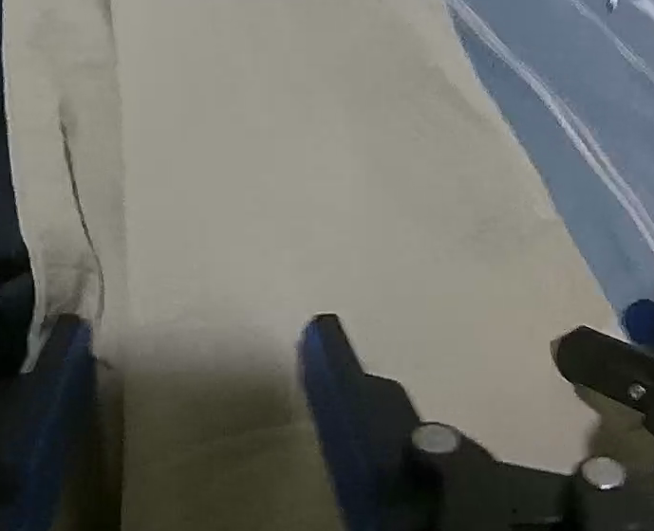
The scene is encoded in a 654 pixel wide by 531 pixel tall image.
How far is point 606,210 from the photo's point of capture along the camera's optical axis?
253mm

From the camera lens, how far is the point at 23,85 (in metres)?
0.118

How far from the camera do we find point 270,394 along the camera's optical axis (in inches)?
4.83

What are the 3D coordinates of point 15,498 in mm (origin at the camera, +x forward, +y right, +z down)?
(60, -36, 30)

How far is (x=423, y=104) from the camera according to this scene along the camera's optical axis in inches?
7.71

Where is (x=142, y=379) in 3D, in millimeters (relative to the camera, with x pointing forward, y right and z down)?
(110, -35, 23)

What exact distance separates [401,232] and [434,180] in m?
0.027

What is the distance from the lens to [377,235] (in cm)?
16.0

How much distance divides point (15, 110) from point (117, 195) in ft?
0.102

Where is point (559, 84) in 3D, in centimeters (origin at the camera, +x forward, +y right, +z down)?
(30.5, 13.8, -9.6)

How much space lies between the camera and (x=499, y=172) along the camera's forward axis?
0.199 metres

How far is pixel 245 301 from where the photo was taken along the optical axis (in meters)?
0.126

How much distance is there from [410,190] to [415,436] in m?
0.106

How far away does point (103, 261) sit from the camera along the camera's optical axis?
11.7 centimetres

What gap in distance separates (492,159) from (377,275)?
75 mm

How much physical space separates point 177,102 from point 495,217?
108 millimetres

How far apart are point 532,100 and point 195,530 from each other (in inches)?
10.27

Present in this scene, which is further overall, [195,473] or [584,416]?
[584,416]

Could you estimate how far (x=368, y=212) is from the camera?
0.162m

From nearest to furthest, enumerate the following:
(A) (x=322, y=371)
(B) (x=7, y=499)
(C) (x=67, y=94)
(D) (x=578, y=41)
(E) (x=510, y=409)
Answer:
1. (B) (x=7, y=499)
2. (A) (x=322, y=371)
3. (C) (x=67, y=94)
4. (E) (x=510, y=409)
5. (D) (x=578, y=41)

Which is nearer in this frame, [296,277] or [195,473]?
[195,473]

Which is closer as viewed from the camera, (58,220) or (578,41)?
(58,220)

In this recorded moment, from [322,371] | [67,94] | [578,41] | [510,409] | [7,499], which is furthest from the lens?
[578,41]
